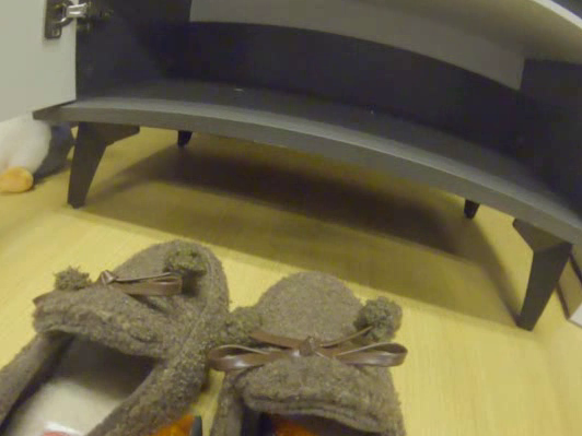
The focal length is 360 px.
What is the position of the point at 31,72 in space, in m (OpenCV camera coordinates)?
(-0.183, -0.141, 0.190)

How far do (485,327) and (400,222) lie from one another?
0.555ft

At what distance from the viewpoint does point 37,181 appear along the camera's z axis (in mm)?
342

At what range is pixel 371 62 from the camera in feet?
1.363

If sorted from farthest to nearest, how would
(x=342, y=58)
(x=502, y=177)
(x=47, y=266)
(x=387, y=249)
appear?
1. (x=342, y=58)
2. (x=387, y=249)
3. (x=502, y=177)
4. (x=47, y=266)

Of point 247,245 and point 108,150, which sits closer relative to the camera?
point 247,245

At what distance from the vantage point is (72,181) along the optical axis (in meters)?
0.294

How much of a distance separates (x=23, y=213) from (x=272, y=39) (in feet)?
1.297

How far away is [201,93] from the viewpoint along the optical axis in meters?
0.315

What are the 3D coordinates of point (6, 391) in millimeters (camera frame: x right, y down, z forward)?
(-123, 83, 96)

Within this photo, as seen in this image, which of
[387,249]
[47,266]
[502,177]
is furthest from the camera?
[387,249]

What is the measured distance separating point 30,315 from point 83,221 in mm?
130

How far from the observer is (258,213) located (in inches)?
13.63

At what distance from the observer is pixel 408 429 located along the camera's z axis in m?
0.162

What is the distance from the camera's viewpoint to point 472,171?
0.233 metres

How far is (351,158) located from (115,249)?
0.643ft

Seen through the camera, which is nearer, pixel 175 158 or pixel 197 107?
pixel 197 107

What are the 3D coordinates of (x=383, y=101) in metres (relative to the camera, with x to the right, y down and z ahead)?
(0.129, -0.180, 0.437)

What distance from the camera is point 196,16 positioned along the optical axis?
1.384 feet

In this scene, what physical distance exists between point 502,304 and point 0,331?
427 mm

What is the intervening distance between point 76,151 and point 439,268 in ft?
1.222

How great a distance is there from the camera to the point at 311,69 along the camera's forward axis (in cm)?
43.8
